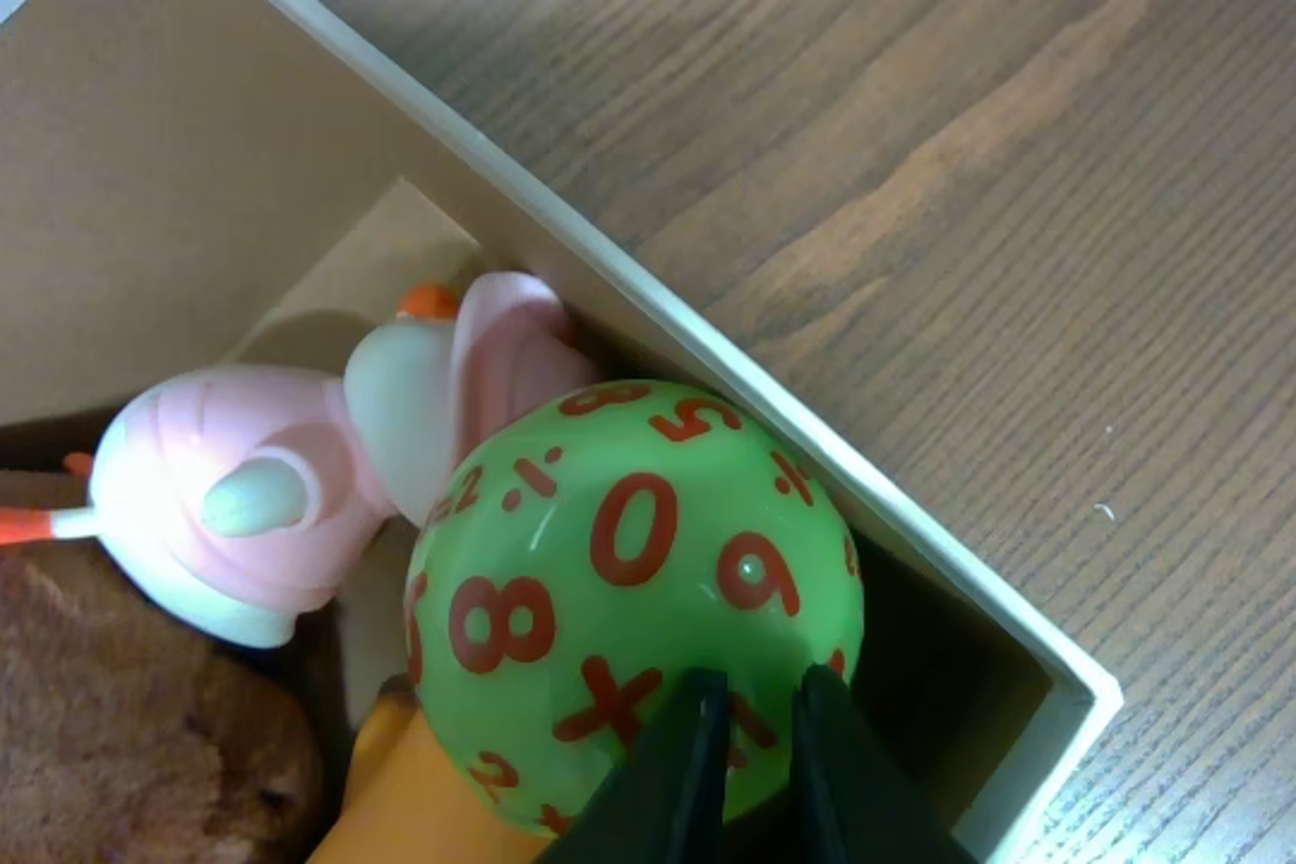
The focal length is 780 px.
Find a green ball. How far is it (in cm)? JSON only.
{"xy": [637, 555], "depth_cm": 8.9}
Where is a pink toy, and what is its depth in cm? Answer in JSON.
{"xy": [258, 464], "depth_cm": 13.7}
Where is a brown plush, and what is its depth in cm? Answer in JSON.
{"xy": [147, 764], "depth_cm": 12.3}
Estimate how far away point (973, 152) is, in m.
0.205
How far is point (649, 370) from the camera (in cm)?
13.8
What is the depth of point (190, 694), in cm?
13.6
